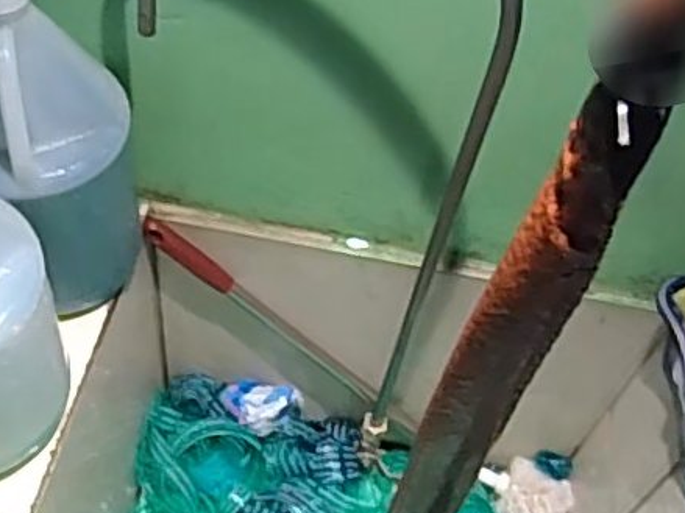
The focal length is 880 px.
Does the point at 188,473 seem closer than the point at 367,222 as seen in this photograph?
No

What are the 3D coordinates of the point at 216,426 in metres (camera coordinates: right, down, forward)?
(-0.141, 0.187, 0.954)

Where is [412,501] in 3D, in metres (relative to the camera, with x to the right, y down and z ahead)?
(0.049, 0.179, 0.645)

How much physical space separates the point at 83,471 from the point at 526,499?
49.2 centimetres

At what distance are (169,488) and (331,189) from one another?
0.409 meters

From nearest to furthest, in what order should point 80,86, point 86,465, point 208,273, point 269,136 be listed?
point 80,86
point 269,136
point 208,273
point 86,465

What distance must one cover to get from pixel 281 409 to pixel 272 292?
15.5cm

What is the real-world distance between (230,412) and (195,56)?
44.6 cm

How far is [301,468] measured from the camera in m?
0.989

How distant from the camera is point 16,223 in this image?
547 millimetres

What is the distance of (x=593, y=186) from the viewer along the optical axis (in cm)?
37.0

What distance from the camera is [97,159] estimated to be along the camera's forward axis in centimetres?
60.8

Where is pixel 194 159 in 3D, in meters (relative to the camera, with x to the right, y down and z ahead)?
(-0.131, -0.084, 0.758)

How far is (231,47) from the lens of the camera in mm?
661

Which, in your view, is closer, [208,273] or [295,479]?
[208,273]

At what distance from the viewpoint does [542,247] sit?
1.320 feet

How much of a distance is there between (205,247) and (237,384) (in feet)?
0.677

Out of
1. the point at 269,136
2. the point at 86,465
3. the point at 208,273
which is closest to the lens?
the point at 269,136

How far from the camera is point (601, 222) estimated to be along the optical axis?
385 mm

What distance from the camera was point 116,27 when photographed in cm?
65.8

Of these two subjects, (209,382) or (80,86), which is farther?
(209,382)

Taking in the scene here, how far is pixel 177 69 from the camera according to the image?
2.247 ft

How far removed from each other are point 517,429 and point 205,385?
368 mm
